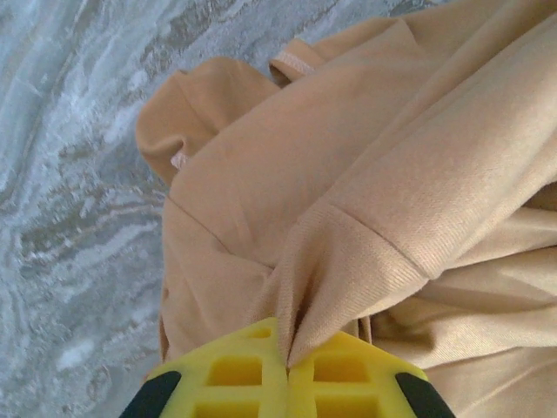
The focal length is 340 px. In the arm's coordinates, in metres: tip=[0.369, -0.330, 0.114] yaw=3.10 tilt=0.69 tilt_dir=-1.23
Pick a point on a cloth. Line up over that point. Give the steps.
Cloth: pixel (366, 193)
Spot straight below the gripper: (338, 306)
Error right in the image: about 0.024 m
Error up in the image: about 0.036 m
Image right, in the arm's axes = (cos(yaw), sin(yaw)) = (cos(3.10), sin(3.10)) = (-0.999, 0.042)
Image up, in the arm's axes = (-sin(yaw), cos(yaw)) = (-0.042, -0.999)
Move = error right * image right + error up * image up = 0.024 * (-0.999, 0.042) + 0.036 * (-0.042, -0.999) = (-0.025, -0.035) m
Target = tip + move = (0.369, -0.330) + (-0.025, -0.035) = (0.344, -0.365) m
Length of the move = sqrt((-0.025)^2 + (-0.035)^2) = 0.043 m
Already lined up (within 0.02 m)? 0.043 >= 0.02, so no
